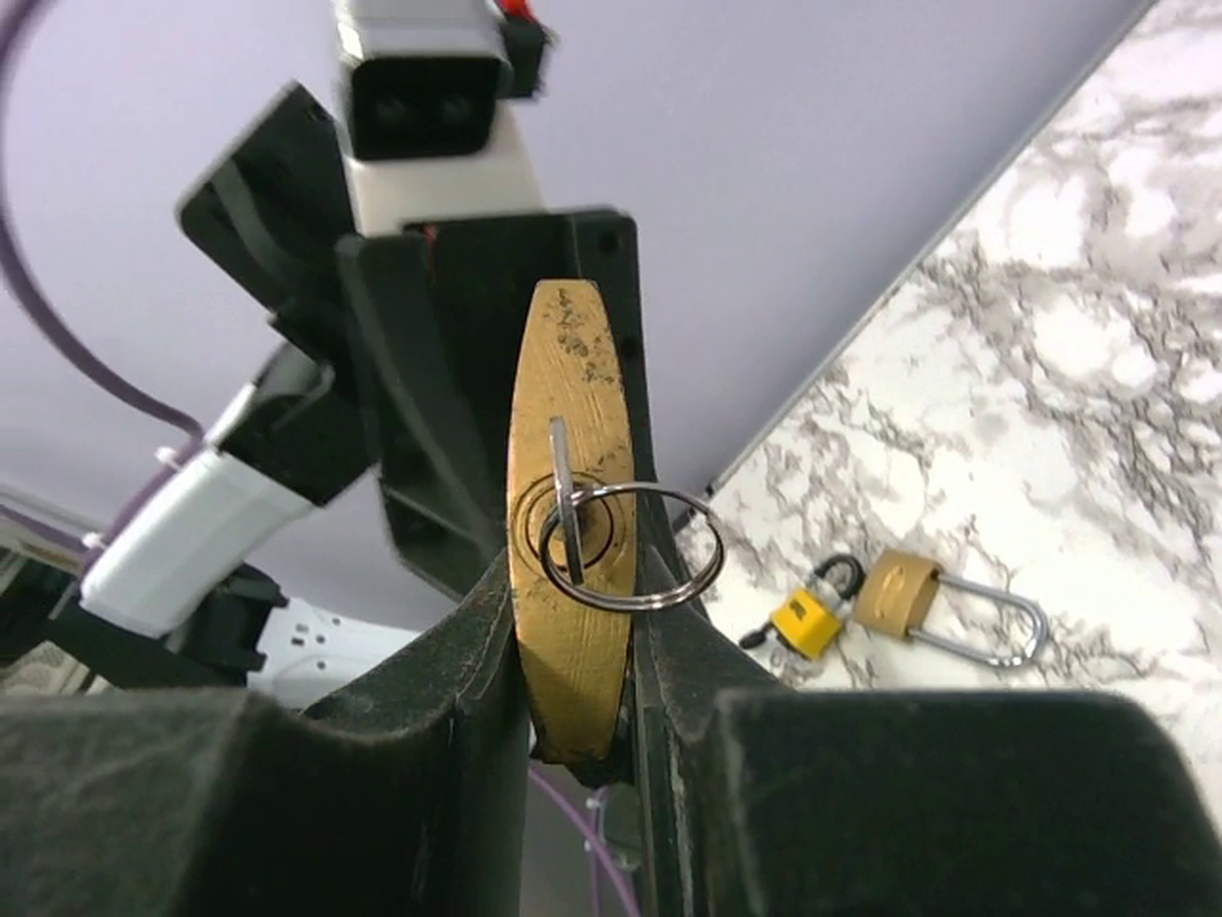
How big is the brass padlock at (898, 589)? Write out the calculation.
Actual size ≈ 5.5 cm
Opposite edges: (880, 631), (914, 556)
Size in the image = sqrt((914 - 880)^2 + (631 - 556)^2) = 82 px
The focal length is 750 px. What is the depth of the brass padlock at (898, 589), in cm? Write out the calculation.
Depth = focal length * actual size / size in the image = 750 * 5.5 / 82 = 50.3 cm
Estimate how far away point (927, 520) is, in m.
0.53
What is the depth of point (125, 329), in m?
0.64
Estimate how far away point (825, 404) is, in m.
0.68
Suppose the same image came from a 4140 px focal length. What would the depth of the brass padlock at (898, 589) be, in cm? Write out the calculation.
Depth = focal length * actual size / size in the image = 4140 * 5.5 / 82 = 277.7 cm
